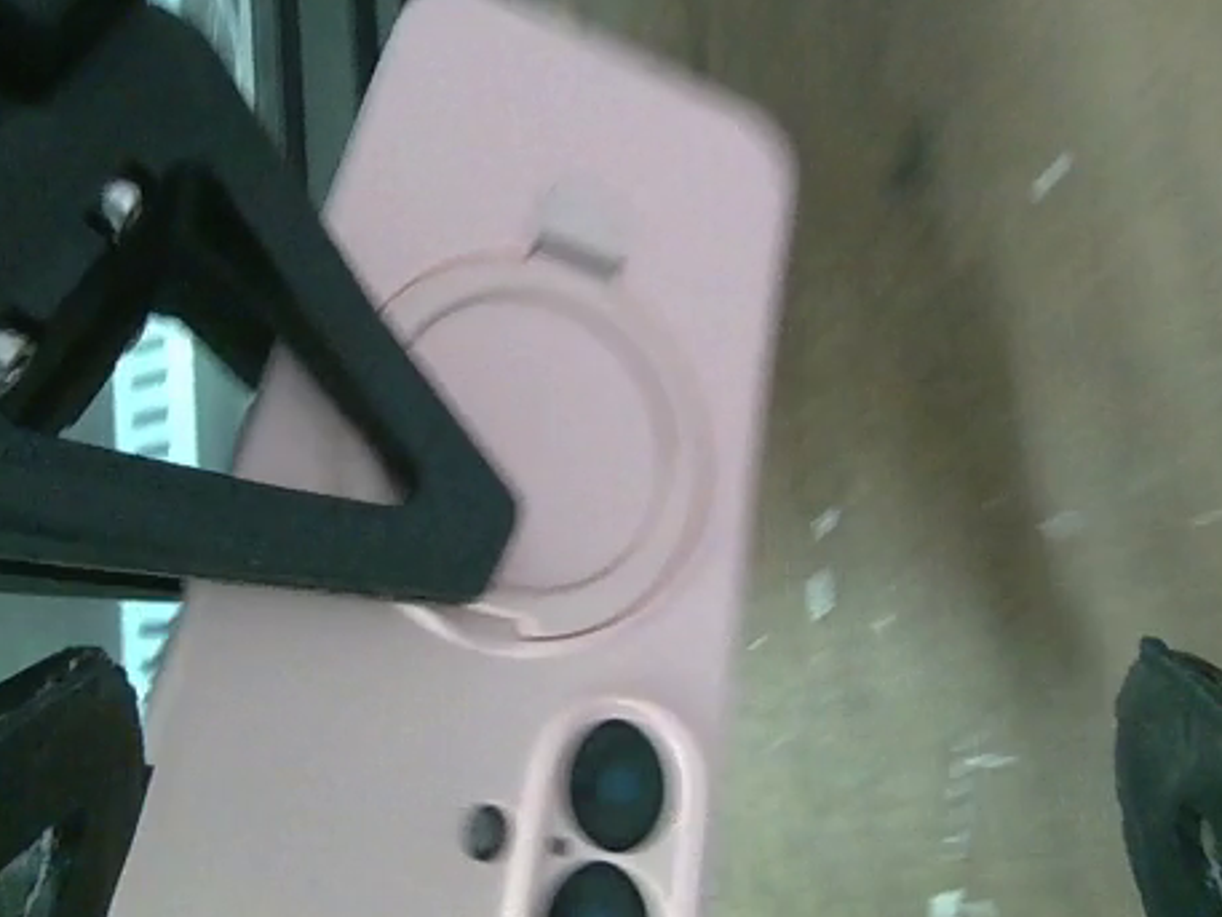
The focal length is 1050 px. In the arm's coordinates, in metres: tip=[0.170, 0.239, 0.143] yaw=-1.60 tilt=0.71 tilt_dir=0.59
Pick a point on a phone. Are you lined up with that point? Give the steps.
Phone: pixel (611, 862)
Spot straight below the gripper: (916, 580)
Error right in the picture ≈ -0.017 m
Error up in the picture ≈ -0.026 m
Picture right, in the arm's axes = (cos(yaw), sin(yaw)) = (cos(-1.60), sin(-1.60)) = (-0.029, -1.000)
Picture up, in the arm's axes = (-sin(yaw), cos(yaw)) = (1.000, -0.029)
Move = error right × picture right + error up × picture up = -0.017 × (-0.029, -1.000) + (-0.026) × (1.000, -0.029) = (-0.026, 0.018) m
Goal = tip + move = (0.170, 0.239) + (-0.026, 0.018) = (0.144, 0.257) m
Distance to move = √((-0.026)² + 0.018²) = 0.032 m
Lined up (within 0.02 m)? 0.032 ≥ 0.02, so no
